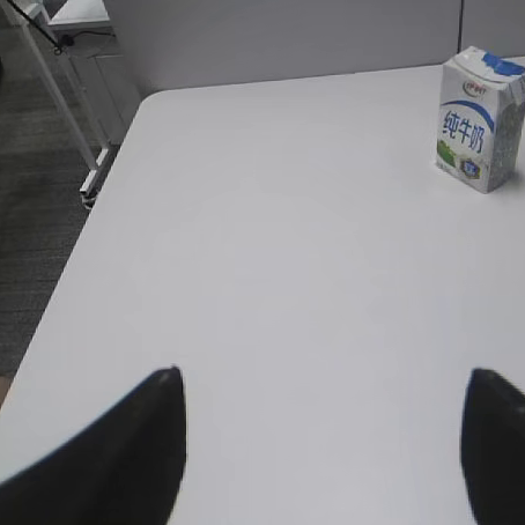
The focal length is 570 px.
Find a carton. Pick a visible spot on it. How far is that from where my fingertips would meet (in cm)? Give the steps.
Where the fingertips would meet: pixel (319, 408), depth ≈ 12.0 cm
Carton: pixel (485, 91), depth ≈ 42.7 cm
Forward = object depth - fingertip depth = 42.7 - 12.0 = 30.7 cm
Right of the fingertips ≈ 12.9 cm
Down from the fingertips ≈ -15.6 cm
Total distance = √(forward² + right² + down²) = √(30.7² + 12.9² + (-15.6)²) = 36.8 cm
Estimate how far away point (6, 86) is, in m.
2.12
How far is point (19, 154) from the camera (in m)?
1.80
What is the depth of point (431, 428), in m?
0.35
